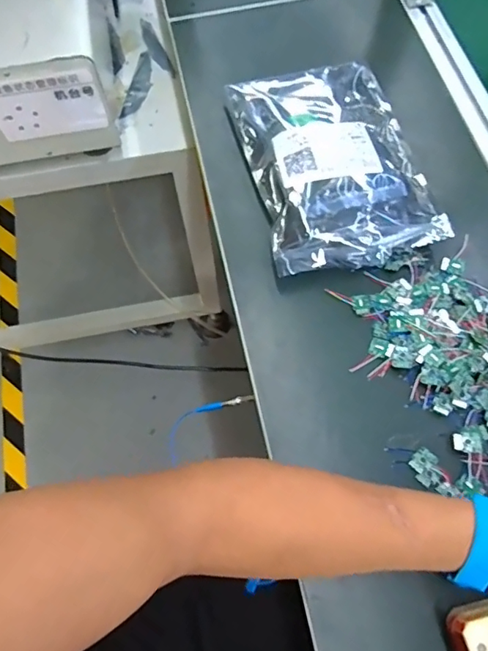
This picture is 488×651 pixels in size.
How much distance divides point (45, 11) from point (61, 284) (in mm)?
918

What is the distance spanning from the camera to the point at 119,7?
30.17 inches

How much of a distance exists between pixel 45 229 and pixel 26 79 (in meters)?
0.874

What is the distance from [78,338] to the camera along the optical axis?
3.758 feet

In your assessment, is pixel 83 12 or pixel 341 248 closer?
pixel 341 248

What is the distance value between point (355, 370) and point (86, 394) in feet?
2.917

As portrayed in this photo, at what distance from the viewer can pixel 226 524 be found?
302 millimetres

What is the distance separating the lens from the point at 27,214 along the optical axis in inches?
51.70

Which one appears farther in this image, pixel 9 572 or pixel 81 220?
pixel 81 220

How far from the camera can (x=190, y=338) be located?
1.225 meters

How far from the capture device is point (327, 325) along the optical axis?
47.0cm

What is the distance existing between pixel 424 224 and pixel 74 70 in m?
0.395

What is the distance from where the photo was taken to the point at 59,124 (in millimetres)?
571

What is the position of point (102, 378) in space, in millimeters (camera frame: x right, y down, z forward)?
(-342, 128, 1177)

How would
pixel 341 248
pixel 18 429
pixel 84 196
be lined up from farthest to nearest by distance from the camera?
pixel 84 196, pixel 18 429, pixel 341 248

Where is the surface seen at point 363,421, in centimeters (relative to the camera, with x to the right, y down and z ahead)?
(10.4, 8.3, 42.6)

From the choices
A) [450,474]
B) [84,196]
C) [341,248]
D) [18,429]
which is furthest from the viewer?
[84,196]

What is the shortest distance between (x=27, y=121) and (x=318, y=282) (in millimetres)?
380

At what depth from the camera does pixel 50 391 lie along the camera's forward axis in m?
1.161

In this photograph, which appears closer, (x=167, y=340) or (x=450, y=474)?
(x=450, y=474)

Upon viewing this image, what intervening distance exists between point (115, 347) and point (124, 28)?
2.301 feet

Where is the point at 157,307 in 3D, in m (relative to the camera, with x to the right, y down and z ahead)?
(-0.200, -0.041, 1.122)

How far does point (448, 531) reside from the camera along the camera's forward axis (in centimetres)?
31.3
